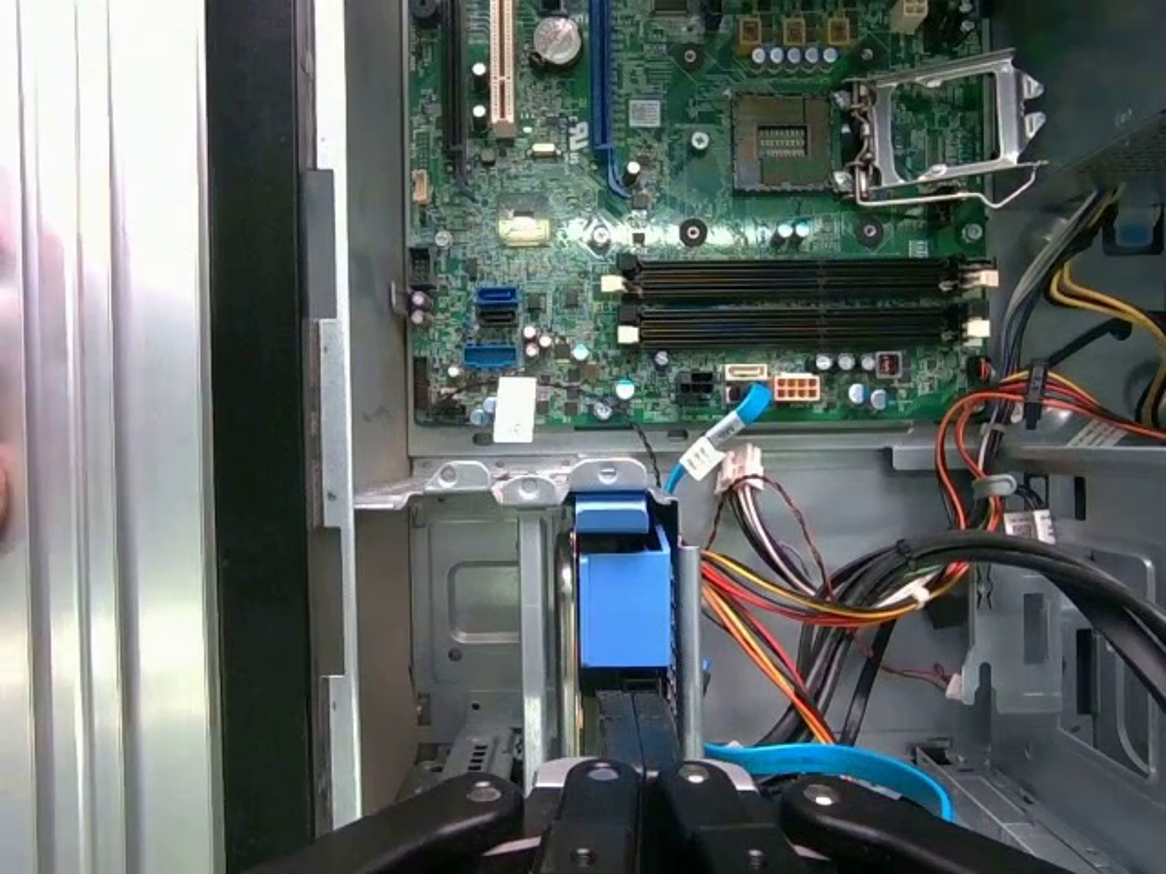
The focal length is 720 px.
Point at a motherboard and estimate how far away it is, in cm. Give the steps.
Position in the image: (642, 235)
Endpoints: (409, 213), (984, 213)
Span in pixels = 984 - 409 = 575 px
Actual span ~ 24.6 cm
Distance = focal length * actual span / span in pixels = 720 * 24.6 / 575 = 30.8 cm
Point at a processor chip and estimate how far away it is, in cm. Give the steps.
Position in the image: (784, 153)
Endpoints: (733, 142), (829, 142)
Span in pixels = 829 - 733 = 96 px
Actual span ~ 4.1 cm
Distance = focal length * actual span / span in pixels = 720 * 4.1 / 96 = 30.7 cm
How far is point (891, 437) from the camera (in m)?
0.32
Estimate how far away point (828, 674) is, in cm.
26.3
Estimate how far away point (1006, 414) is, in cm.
29.2
